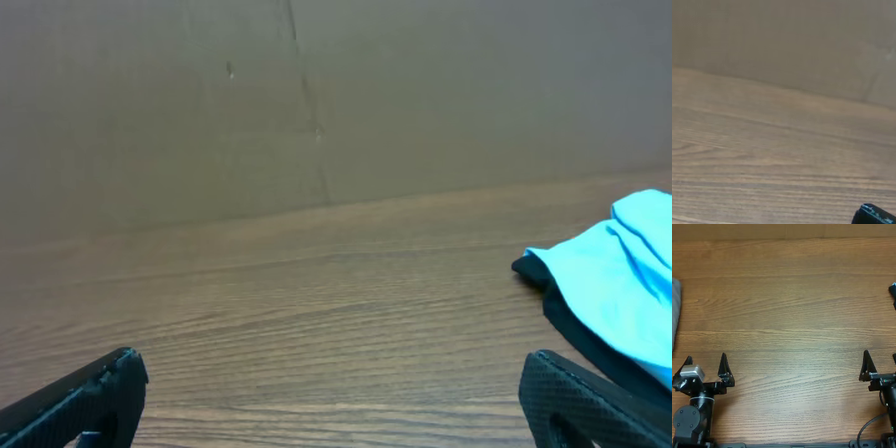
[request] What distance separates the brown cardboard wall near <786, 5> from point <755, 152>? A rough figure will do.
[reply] approximately 29 cm
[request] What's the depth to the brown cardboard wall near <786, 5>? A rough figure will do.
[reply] approximately 56 cm
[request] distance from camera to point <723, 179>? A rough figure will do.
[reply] approximately 35 cm
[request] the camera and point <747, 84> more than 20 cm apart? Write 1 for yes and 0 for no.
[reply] 1
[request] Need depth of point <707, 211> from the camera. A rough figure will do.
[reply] approximately 30 cm
